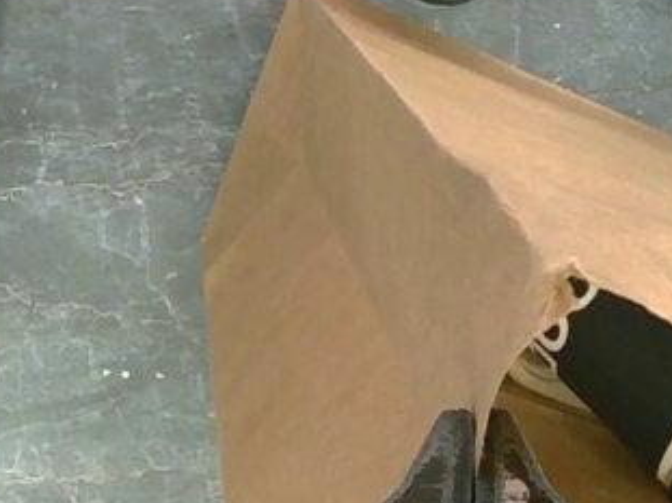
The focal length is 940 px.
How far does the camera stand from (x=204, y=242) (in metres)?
0.39

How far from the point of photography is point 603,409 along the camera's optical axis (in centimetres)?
36.2

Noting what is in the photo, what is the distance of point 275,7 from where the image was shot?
430mm

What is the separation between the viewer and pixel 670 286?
0.12 metres

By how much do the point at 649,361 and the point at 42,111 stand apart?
0.26 meters

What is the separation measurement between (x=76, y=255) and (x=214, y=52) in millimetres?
104

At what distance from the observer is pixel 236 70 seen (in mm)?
423

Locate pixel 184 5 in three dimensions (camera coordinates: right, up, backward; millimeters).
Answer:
(-62, 104, -419)

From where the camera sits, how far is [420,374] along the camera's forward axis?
156 mm

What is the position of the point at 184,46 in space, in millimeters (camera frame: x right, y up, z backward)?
(-62, 86, -419)

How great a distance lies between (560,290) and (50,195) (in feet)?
1.04

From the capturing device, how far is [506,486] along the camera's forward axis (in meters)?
0.11

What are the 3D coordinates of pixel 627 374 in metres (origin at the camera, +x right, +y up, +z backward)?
(0.114, -0.048, -0.351)

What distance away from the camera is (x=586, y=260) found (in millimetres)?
120

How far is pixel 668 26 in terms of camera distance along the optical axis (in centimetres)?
48.7
